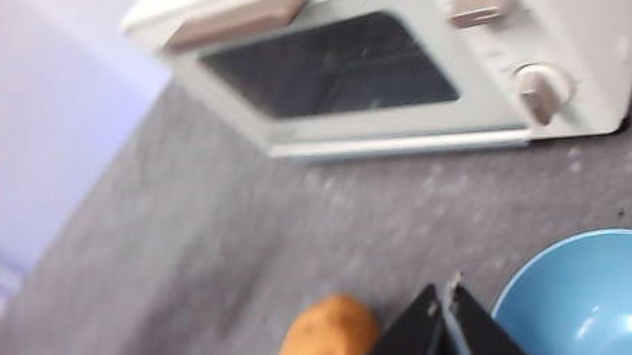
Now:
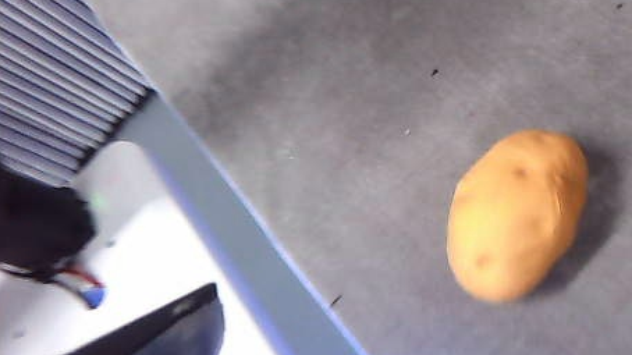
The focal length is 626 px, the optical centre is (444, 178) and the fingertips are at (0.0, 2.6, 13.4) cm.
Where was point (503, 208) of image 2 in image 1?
[302, 354]
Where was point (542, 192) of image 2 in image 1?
[327, 330]
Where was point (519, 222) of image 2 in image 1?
out of view
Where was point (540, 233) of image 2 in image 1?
out of view
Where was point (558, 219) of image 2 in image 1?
[346, 343]
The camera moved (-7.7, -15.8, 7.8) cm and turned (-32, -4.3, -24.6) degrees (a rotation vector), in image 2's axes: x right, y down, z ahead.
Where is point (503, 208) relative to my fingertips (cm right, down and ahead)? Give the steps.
Match in image 1: (302, 354)
Lens distortion: small
With the camera's turn undone = (302, 354) rotated by (32, 4.3, 24.6) degrees = (363, -62)
Disparity in y = -62 - 208 = -270 px
Pixels from centre = -62 - 178 = -240 px
Depth = (focal length * move down - pixels from centre * move ahead) / disparity = (626 * (-15.8) - (-240) * 7.8) / (-270) = (-9890.8 - (-1872)) / (-270) = -8018.8 / (-270) = 29.7 cm
Right of the camera = (x - centre x) * depth / focal length = (503 - 444) * 29.7 / 626 = 2.8 cm
Down from the camera = (y - centre y) * depth / focal length = (208 - 178) * 29.7 / 626 = 1.4 cm
Offset = (right, down, depth) - fingertips = (2.8, 1.4, 29.7) - (0.0, 2.6, 13.4) = (2.8, -1.2, 16.3) cm
Is that point where the fingertips would close? no
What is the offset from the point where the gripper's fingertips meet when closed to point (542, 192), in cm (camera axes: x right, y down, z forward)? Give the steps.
Match in image 1: (327, 330)
Lens distortion: small
With the camera's turn undone = (327, 330) rotated by (32, 4.3, 24.6) degrees = (394, -74)
Disparity in y = -74 - 192 = -266 px
Pixels from centre = -74 - 178 = -252 px
Depth = (focal length * move down - pixels from centre * move ahead) / disparity = (626 * (-15.8) - (-252) * 7.8) / (-266) = (-9890.8 - (-1965.6)) / (-266) = -7925.2 / (-266) = 29.8 cm
Right of the camera = (x - centre x) * depth / focal length = (542 - 444) * 29.8 / 626 = 4.7 cm
Down from the camera = (y - centre y) * depth / focal length = (192 - 178) * 29.8 / 626 = 0.7 cm
Offset = (right, down, depth) - fingertips = (4.7, 0.7, 29.8) - (0.0, 2.6, 13.4) = (4.7, -1.9, 16.4) cm
Is that point where the fingertips would close? no
